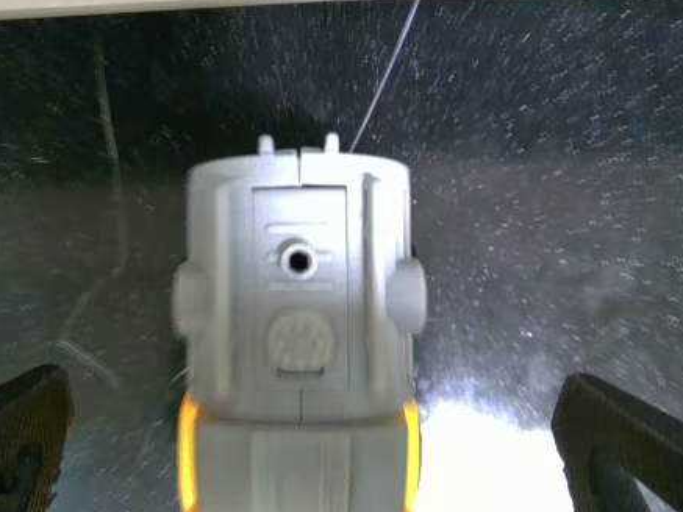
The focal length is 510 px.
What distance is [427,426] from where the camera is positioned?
0.161 meters

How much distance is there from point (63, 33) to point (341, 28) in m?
0.091

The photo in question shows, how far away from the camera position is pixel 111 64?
0.509ft

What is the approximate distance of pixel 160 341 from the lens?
153mm

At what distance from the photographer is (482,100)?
0.557 feet

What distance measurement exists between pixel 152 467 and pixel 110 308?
0.051 m

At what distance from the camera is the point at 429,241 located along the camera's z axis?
0.541 ft

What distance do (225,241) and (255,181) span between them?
14 millimetres

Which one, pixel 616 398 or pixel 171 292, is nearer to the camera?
pixel 616 398

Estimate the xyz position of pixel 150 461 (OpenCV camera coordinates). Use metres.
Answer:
(-0.059, 0.064, 0.151)

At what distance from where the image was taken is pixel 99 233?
153mm

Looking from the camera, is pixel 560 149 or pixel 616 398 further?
pixel 560 149

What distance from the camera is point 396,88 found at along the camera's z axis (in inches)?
6.54

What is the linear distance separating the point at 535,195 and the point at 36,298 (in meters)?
0.162

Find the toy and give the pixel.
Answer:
[297,342]

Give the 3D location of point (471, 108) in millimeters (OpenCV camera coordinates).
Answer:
(42, -48, 169)

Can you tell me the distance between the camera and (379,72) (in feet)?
0.544

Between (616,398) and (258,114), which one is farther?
(258,114)
